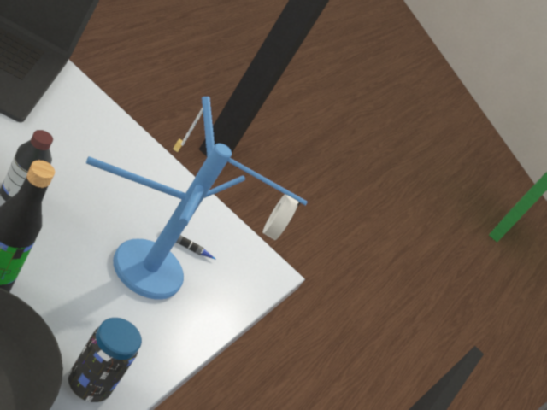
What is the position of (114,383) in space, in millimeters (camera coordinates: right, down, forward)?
(-207, 231, 1155)

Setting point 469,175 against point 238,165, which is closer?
point 238,165

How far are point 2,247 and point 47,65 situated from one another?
576 mm

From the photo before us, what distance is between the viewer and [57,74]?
5.334 ft

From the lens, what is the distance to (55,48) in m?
1.666

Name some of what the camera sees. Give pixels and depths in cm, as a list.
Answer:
- marker [193,247]: 147.4 cm

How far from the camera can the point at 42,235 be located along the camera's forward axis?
134.3 cm

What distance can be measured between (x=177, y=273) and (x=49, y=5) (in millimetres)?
593

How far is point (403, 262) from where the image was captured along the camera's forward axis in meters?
3.202

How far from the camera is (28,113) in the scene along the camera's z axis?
1.507m

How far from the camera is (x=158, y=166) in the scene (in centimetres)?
159.7

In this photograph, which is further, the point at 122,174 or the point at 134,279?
the point at 134,279

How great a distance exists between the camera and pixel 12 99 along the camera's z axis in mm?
1509

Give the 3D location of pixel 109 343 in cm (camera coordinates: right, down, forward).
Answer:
(-20.4, 17.3, 111.3)

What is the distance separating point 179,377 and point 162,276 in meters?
0.177

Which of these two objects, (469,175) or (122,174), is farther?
(469,175)

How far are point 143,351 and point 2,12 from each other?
74.0 centimetres

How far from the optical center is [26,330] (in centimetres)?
117.8
